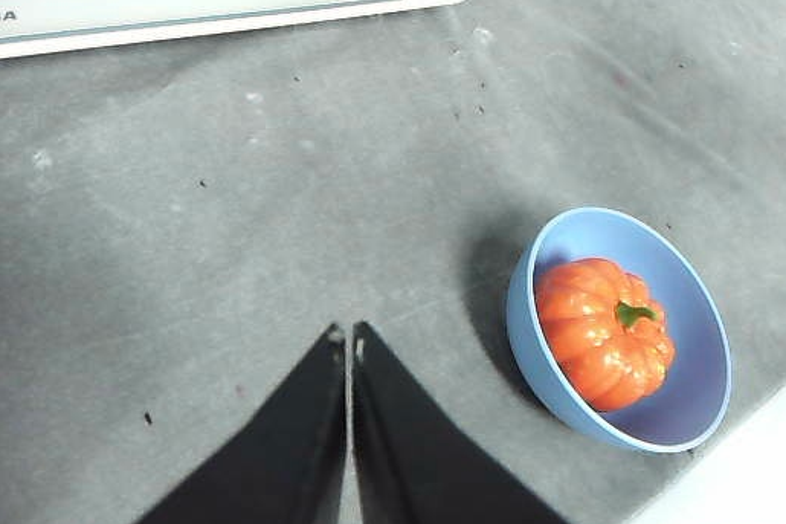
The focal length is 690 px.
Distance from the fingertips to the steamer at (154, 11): 28 cm.
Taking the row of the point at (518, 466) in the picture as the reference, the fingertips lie above it.
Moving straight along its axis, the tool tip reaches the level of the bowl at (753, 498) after 23 cm.
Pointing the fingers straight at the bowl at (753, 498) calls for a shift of 25 cm to the right and 26 cm down.
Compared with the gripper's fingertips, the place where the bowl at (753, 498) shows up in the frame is lower.
